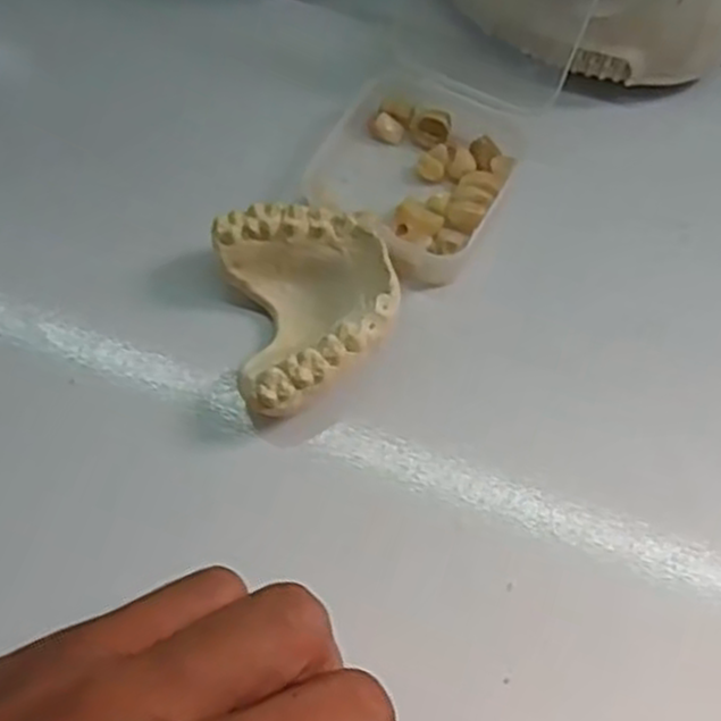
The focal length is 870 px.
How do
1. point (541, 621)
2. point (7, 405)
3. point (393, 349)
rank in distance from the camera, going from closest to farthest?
point (541, 621) < point (393, 349) < point (7, 405)

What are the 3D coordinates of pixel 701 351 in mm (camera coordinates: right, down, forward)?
(102, -3, 259)

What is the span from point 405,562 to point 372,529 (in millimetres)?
13

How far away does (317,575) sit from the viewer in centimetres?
22.9

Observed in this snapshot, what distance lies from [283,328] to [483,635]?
0.102 metres

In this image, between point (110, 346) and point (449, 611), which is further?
point (110, 346)

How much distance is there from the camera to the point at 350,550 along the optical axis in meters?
0.234

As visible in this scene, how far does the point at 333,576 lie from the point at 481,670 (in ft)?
0.149

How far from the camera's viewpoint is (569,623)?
0.229 m

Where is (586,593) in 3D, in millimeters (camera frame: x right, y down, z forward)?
(61, 62, 232)

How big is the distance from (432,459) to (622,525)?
2.18 inches

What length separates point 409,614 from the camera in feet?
0.750

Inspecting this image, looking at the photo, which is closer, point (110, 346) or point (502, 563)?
point (502, 563)

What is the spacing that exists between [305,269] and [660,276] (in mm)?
109

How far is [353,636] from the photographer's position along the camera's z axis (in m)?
0.224

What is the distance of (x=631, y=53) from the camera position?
0.272 metres

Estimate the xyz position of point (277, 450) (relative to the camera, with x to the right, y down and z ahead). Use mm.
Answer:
(-23, 26, 248)

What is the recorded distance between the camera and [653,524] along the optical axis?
23.9cm

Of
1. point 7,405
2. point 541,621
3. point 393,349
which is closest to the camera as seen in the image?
point 541,621

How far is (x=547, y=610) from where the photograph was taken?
0.757ft

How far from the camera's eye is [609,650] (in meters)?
0.226

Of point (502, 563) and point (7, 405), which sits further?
point (7, 405)
